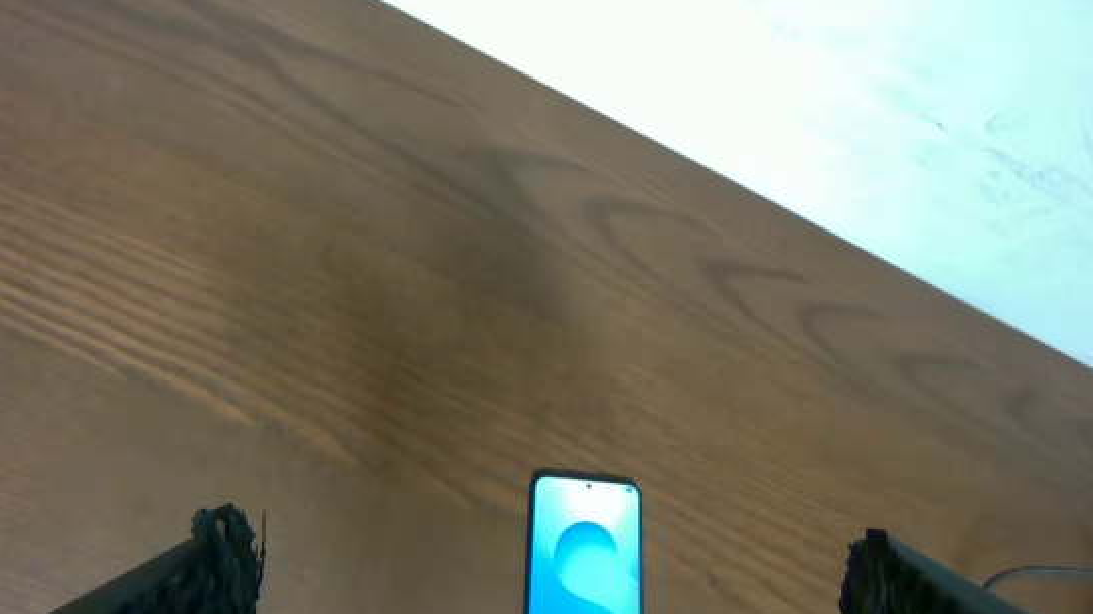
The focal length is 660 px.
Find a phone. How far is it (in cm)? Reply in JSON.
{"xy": [582, 588], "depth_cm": 39.8}
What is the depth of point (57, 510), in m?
0.328
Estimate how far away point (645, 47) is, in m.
0.499
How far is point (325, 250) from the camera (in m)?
0.430
